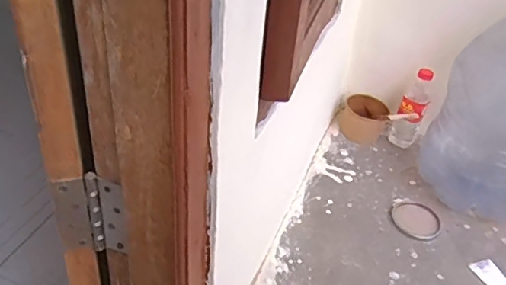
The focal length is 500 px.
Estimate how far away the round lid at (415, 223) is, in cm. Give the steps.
Edge pixels: (391, 208), (440, 232)
Actual span ≈ 10.6 cm
Span in the image = √((440 − 391)² + (232 − 208)²) = 55 px
Depth = focal length × actual span ÷ span in the image = 500 × 10.6 ÷ 55 = 96.4 cm
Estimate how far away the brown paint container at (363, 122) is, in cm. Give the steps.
Edge pixels: (375, 97), (350, 140)
Actual span ≈ 11.5 cm
Span in the image = √((375 − 350)² + (140 − 97)²) = 50 px
Depth = focal length × actual span ÷ span in the image = 500 × 11.5 ÷ 50 = 115.0 cm
